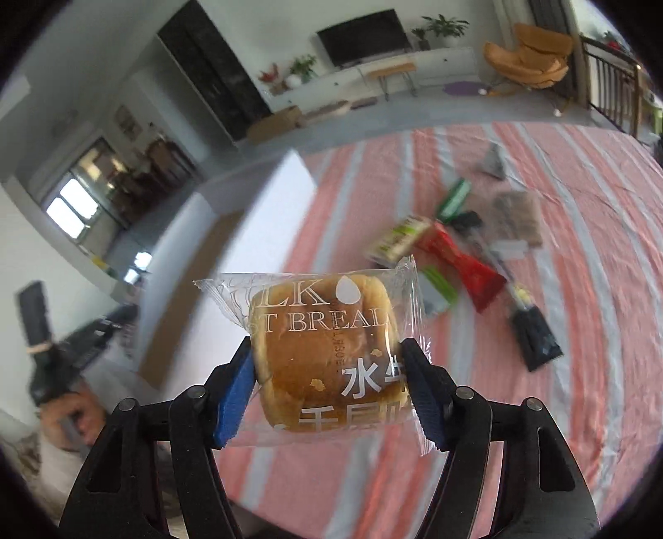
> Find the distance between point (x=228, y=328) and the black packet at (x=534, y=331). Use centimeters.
The distance separating point (x=228, y=328) and the black packet at (x=534, y=331) is roughly 32.2 centimeters.
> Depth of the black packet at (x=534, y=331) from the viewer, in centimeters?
The distance from the camera to the black packet at (x=534, y=331) is 17.1 centimeters.
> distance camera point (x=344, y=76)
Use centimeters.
From the lens, point (x=344, y=76) is about 203.8 centimeters away.
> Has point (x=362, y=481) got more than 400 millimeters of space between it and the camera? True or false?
False
